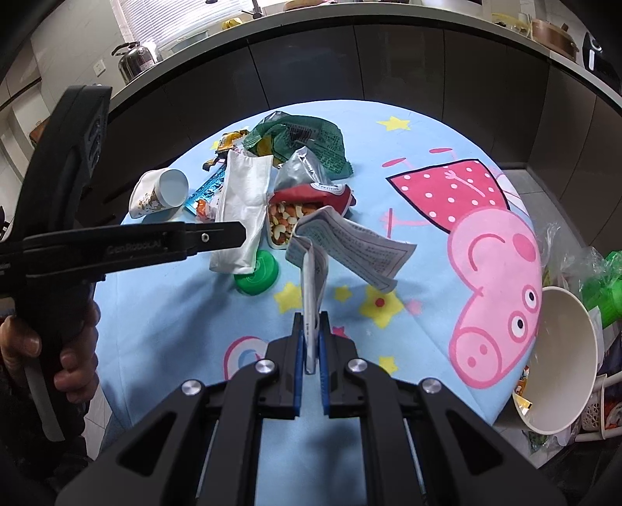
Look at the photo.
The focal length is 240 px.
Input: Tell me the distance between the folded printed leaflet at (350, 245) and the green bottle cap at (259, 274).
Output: Close to 86 mm.
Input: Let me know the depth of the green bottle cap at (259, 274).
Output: 182 mm from the camera.
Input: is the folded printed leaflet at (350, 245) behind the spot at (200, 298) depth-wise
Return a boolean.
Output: false
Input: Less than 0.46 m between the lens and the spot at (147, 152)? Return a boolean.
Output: false
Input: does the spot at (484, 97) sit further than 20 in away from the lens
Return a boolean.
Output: true
